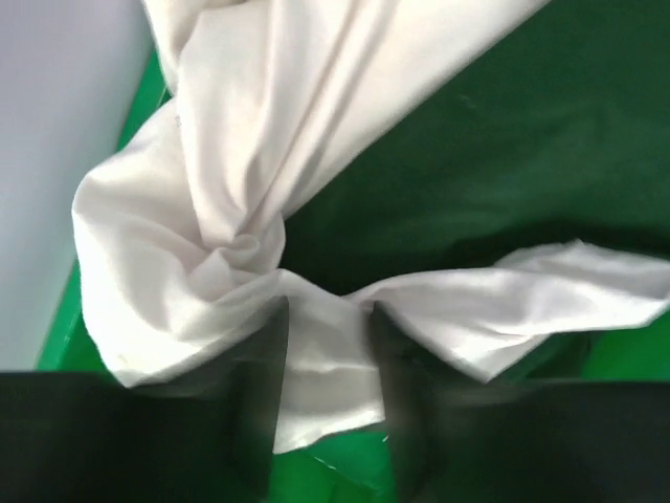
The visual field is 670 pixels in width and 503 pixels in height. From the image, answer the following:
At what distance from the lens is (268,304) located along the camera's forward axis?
13.2 centimetres

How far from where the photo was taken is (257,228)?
0.451ft

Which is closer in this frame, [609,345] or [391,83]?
[391,83]

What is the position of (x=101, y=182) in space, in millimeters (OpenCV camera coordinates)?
(-73, -23, 126)

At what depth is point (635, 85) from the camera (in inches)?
4.93

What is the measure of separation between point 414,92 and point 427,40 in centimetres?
1.6

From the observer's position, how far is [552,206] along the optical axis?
6.00 inches

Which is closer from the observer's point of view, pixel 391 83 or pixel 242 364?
pixel 242 364

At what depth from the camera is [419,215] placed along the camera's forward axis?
0.15 m

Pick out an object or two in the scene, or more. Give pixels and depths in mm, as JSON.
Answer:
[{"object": "cream-white shirt", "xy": [241, 210], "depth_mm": 127}, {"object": "green tray", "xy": [314, 477], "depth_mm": 284}]

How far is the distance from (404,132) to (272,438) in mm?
107

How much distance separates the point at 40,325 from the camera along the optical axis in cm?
20.2

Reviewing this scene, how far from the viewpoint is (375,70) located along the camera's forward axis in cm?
12.4

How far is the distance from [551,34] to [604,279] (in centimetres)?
9.1

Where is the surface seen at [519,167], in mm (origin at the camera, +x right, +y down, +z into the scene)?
(65, -31, 143)

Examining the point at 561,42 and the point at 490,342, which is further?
the point at 490,342

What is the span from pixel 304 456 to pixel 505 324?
20.0 centimetres

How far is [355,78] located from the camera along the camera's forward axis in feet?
0.40
